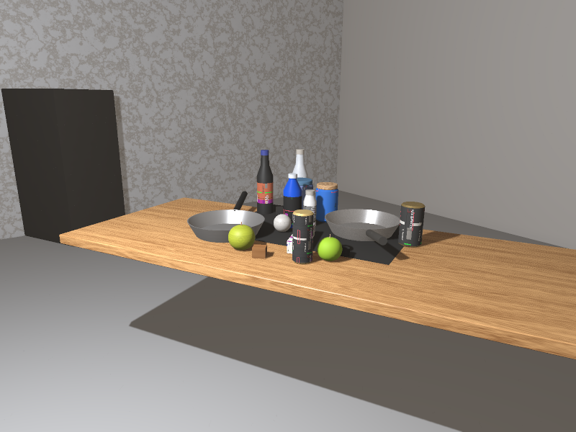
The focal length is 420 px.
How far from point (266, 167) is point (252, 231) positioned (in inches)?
16.36

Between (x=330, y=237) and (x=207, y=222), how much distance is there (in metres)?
0.479

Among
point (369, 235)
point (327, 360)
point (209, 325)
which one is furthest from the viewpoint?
point (209, 325)

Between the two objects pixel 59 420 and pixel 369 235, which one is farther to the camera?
pixel 59 420

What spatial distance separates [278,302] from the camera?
2.210m

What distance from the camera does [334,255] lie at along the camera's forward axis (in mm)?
1086

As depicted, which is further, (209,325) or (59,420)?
(209,325)

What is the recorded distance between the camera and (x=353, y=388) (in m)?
1.558

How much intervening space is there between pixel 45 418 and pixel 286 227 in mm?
1016

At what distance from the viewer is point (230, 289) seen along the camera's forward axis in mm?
2355

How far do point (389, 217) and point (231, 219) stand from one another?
0.528 metres

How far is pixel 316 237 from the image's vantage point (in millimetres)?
1306

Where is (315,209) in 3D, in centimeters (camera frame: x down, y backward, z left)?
(-2.3, -140.1, -8.9)

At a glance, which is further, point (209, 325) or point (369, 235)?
point (209, 325)

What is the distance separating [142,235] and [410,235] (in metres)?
0.807

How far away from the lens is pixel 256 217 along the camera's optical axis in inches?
54.88

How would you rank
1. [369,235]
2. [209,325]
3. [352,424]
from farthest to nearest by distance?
[209,325] > [352,424] > [369,235]

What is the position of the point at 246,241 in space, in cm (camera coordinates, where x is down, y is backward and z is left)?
(7.0, -115.8, 11.3)

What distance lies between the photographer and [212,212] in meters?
1.423

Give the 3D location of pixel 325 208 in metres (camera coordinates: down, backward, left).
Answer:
(-0.026, -1.448, -0.129)

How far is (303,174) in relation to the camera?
156.3cm

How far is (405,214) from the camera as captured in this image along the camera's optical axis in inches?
47.49

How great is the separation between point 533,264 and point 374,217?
1.629 ft
